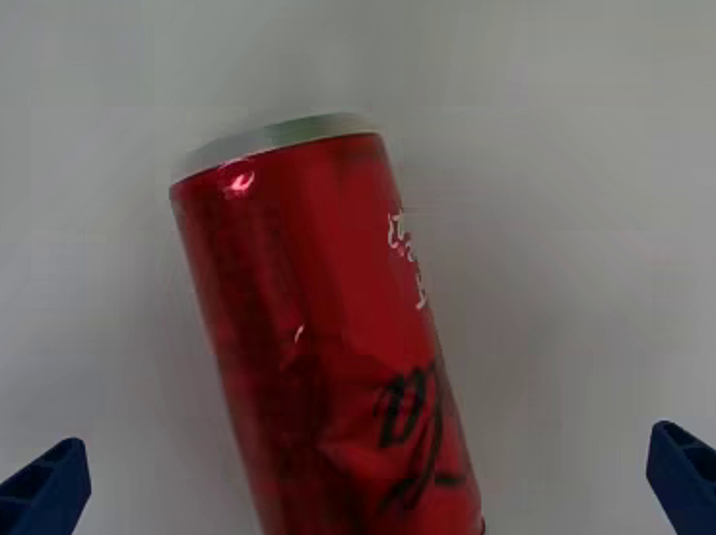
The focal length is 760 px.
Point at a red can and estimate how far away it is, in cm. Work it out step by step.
Pixel: (332, 361)
Opposite edges: (224, 392), (436, 335)
Span in the image = √((436 - 224)² + (392 - 335)²) = 220 px
True span ≈ 5.0 cm
Depth = focal length · true span / span in the image = 760 · 5.0 / 220 = 17.3 cm
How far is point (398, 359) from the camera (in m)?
0.164
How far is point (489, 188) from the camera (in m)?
0.224
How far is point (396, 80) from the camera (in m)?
0.220
